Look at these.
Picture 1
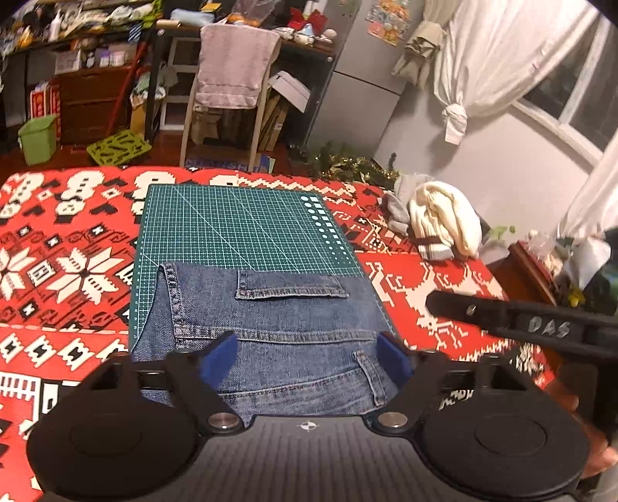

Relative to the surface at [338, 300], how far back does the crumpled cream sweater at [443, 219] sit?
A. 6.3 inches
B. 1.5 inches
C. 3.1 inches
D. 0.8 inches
A. 6.3 inches
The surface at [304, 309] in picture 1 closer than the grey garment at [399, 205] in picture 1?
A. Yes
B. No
A. Yes
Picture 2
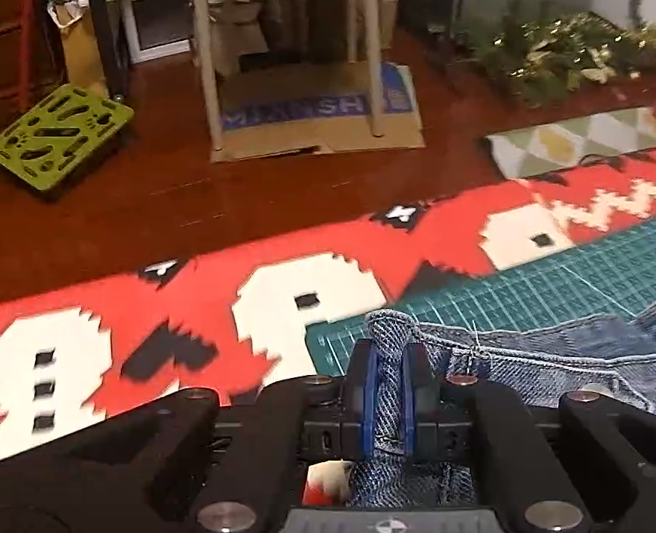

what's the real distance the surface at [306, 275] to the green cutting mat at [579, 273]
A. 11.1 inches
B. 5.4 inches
B. 5.4 inches
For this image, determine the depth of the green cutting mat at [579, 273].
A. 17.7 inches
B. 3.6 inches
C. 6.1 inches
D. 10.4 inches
D. 10.4 inches
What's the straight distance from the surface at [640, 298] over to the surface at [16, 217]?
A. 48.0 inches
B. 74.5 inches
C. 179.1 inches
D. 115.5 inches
A. 48.0 inches
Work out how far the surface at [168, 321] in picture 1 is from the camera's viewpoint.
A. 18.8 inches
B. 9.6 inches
B. 9.6 inches
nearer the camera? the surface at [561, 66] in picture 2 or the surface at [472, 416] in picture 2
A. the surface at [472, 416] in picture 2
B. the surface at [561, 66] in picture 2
A. the surface at [472, 416] in picture 2
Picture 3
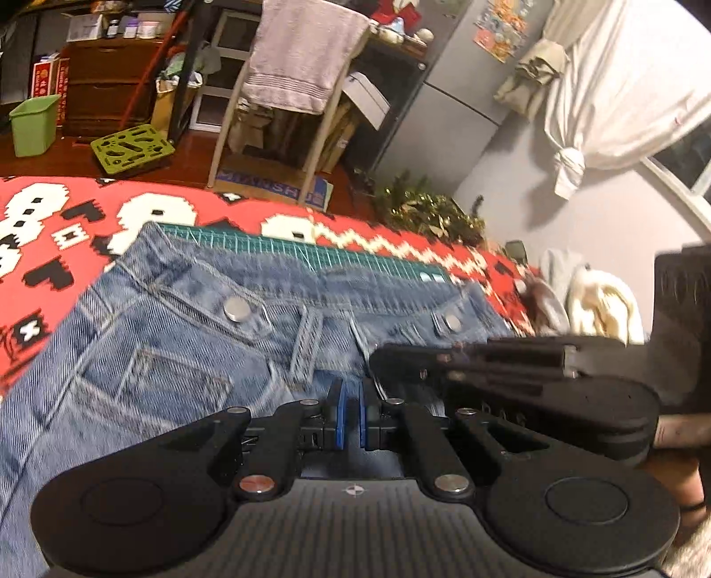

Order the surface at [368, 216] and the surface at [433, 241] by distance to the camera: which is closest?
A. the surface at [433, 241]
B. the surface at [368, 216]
A. the surface at [433, 241]
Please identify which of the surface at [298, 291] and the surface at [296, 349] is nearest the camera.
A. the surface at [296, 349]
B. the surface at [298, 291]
A. the surface at [296, 349]
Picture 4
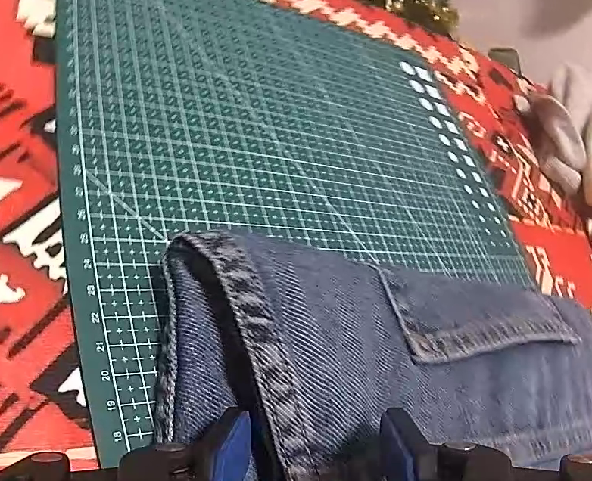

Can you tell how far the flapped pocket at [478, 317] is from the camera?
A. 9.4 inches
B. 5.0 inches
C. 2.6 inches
A. 9.4 inches
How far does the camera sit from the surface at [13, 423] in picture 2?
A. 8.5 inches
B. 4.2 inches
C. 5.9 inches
A. 8.5 inches
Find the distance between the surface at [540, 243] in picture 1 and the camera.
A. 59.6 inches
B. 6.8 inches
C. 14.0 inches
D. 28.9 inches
D. 28.9 inches
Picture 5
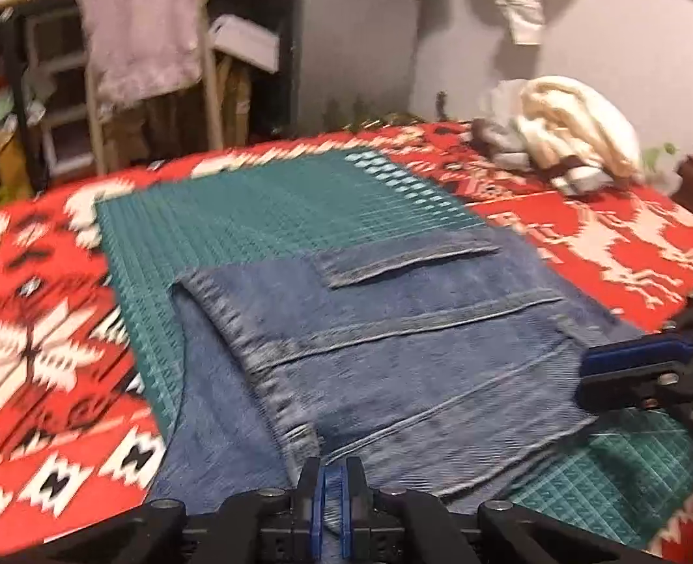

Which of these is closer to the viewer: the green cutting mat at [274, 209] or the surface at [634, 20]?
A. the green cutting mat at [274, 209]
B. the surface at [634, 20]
A. the green cutting mat at [274, 209]
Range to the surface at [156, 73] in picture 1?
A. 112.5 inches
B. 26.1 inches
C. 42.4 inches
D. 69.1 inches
C. 42.4 inches
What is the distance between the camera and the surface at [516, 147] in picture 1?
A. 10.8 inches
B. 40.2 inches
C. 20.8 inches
B. 40.2 inches
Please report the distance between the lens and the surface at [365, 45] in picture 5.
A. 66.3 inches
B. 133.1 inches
A. 66.3 inches
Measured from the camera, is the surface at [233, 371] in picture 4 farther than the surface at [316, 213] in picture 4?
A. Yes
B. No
B. No
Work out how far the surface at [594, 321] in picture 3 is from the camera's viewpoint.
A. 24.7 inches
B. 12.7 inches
B. 12.7 inches
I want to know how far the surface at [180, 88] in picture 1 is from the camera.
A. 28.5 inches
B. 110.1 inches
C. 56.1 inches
C. 56.1 inches
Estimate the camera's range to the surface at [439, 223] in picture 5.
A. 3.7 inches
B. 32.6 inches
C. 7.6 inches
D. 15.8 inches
D. 15.8 inches
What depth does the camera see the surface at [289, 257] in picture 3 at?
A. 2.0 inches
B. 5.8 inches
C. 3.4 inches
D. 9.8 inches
D. 9.8 inches
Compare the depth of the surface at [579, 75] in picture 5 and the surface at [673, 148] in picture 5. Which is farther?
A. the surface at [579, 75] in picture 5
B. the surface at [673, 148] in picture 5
A. the surface at [579, 75] in picture 5
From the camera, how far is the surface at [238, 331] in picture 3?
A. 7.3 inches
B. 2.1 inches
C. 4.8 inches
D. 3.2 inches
A. 7.3 inches
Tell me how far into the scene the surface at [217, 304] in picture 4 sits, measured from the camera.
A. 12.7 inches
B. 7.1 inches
B. 7.1 inches
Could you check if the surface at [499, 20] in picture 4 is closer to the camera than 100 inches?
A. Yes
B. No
A. Yes
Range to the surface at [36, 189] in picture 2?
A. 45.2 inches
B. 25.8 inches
A. 45.2 inches
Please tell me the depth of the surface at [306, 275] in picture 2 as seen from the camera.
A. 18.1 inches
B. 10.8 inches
B. 10.8 inches
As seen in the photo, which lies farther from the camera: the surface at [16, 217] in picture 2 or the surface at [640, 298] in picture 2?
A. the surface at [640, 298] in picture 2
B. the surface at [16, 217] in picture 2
B. the surface at [16, 217] in picture 2
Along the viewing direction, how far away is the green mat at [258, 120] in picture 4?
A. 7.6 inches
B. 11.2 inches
B. 11.2 inches
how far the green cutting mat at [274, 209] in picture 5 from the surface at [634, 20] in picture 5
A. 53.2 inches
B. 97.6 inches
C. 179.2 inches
A. 53.2 inches
